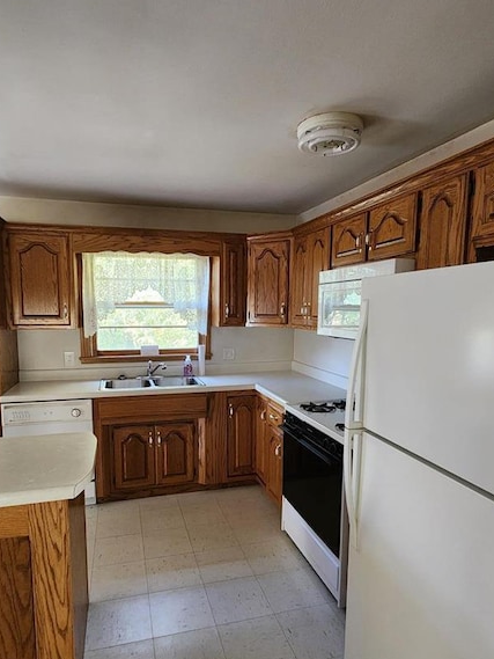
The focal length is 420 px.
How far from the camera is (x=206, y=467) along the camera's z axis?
337 cm

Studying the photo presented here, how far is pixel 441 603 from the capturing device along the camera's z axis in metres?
1.16

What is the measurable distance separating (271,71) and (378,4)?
0.44 meters

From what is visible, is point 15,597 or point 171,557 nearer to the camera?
point 15,597

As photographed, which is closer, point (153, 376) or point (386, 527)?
point (386, 527)

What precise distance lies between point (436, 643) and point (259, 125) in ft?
6.94

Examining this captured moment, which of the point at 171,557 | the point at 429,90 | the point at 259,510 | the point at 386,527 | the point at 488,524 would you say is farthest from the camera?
the point at 259,510

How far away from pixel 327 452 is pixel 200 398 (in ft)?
4.51

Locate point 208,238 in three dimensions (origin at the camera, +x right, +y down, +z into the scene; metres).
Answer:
(-0.33, -0.75, 3.58)

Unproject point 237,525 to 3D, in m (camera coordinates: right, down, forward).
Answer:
(-0.07, 1.41, 2.92)

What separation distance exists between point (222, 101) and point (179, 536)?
8.39ft

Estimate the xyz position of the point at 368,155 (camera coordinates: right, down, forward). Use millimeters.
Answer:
(680, -970, 2475)

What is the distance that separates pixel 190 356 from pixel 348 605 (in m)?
2.52

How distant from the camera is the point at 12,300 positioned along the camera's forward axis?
3.16m

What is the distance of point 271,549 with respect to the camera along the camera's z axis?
2.64m

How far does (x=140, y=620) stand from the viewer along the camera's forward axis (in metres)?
2.00

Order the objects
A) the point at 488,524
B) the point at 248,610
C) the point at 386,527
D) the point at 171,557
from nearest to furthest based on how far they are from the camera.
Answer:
the point at 488,524 → the point at 386,527 → the point at 248,610 → the point at 171,557

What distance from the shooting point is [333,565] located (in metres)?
2.16

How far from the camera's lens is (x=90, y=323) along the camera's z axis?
3528 mm

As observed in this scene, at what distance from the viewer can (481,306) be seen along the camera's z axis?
1094mm

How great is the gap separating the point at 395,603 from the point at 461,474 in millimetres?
576

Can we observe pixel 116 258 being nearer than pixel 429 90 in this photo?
No

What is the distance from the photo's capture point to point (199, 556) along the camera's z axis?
254cm
